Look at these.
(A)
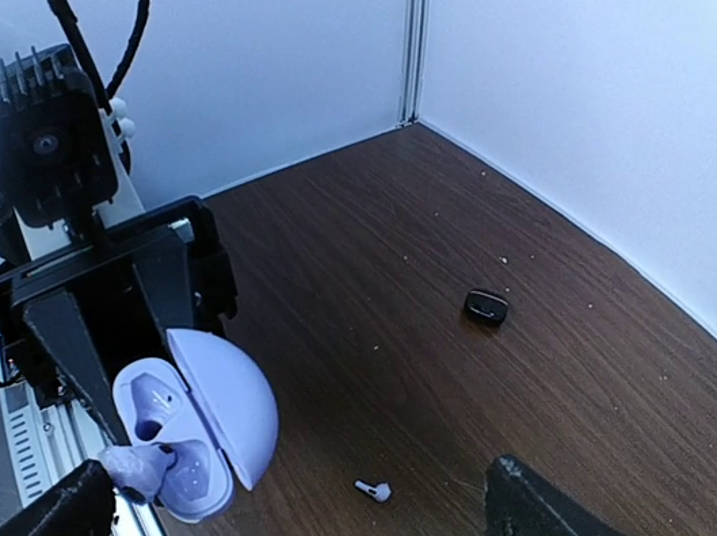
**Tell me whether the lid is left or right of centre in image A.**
left

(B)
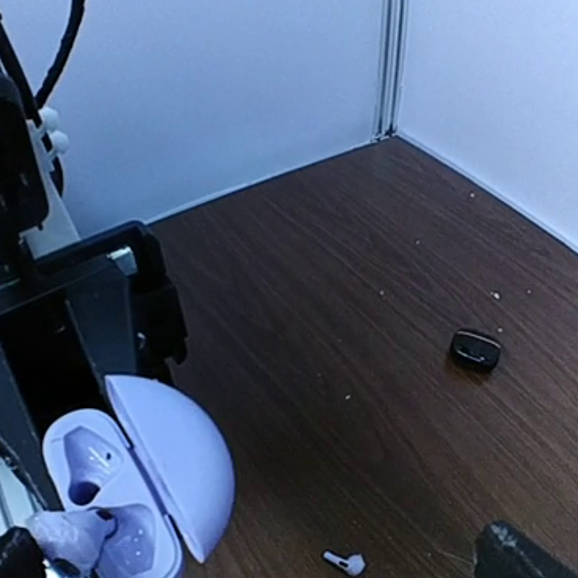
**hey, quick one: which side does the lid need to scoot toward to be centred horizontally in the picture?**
right

